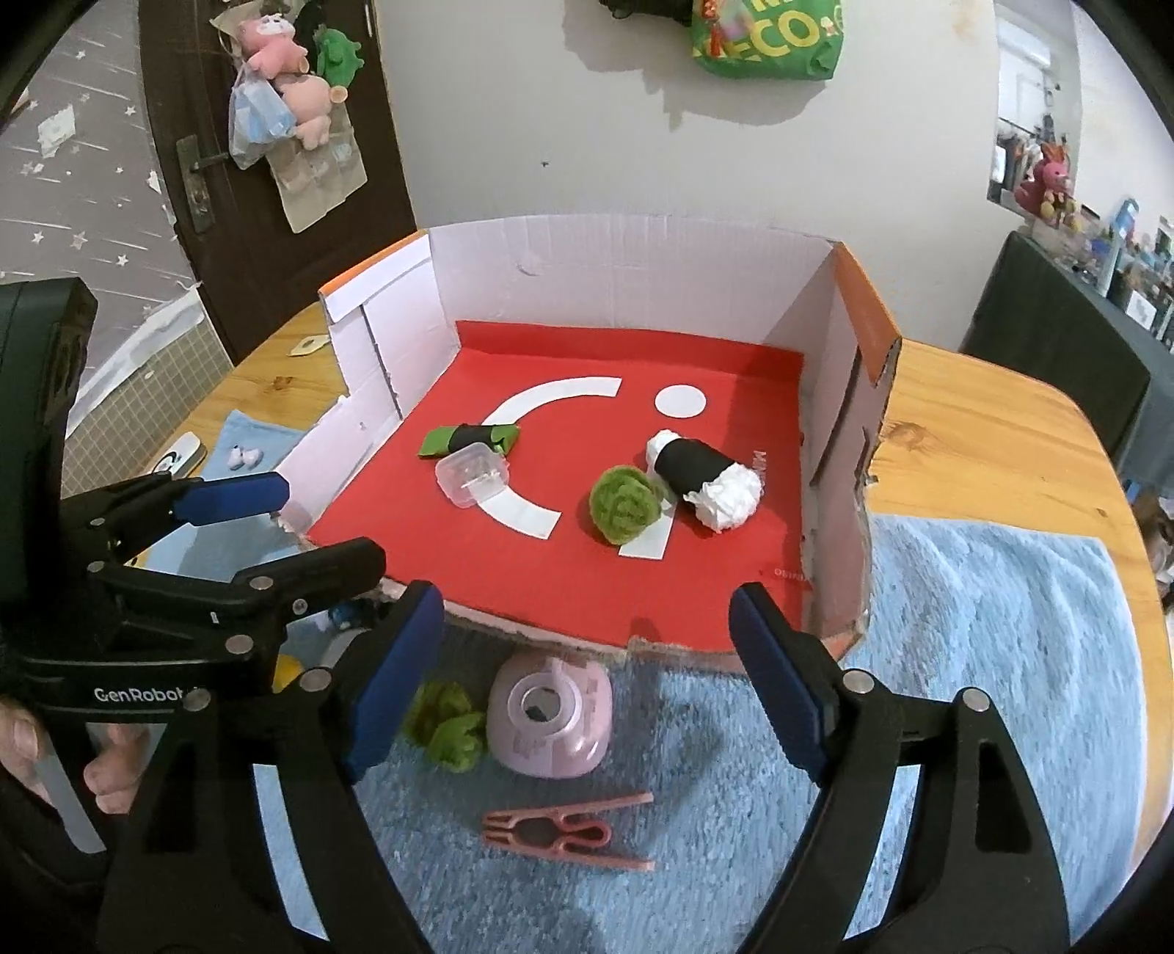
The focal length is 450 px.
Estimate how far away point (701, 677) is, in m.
0.164
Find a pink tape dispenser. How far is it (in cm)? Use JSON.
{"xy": [548, 720], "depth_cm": 13.9}
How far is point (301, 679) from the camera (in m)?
0.066
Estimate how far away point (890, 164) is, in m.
0.710
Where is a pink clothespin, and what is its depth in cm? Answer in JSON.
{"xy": [564, 833], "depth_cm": 12.0}
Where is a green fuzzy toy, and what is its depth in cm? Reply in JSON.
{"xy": [625, 501], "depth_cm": 19.5}
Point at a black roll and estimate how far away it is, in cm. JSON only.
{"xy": [687, 461], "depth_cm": 21.5}
